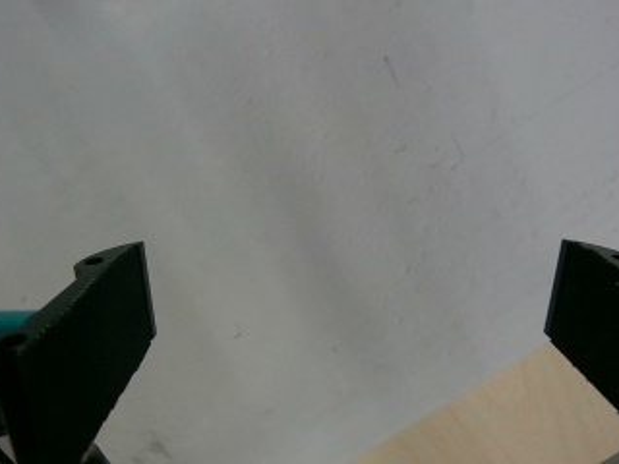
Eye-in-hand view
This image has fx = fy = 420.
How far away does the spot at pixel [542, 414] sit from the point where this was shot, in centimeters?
25.0 centimeters
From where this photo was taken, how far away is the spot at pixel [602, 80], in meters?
0.220 meters
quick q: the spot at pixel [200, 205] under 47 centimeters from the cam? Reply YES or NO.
YES
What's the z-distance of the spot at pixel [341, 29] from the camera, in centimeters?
20.2 centimeters
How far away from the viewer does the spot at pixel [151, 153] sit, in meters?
0.203 meters
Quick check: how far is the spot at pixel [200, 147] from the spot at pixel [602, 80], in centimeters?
21.1 centimeters
